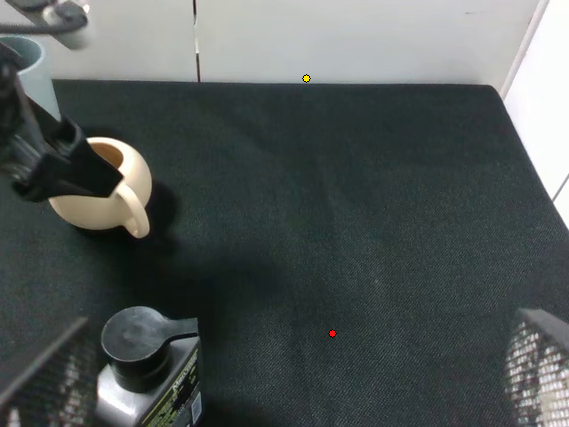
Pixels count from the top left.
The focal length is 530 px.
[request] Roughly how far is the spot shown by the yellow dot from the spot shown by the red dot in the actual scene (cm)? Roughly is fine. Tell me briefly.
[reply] I get 37cm.
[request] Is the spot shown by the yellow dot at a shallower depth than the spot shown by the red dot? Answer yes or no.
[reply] No.
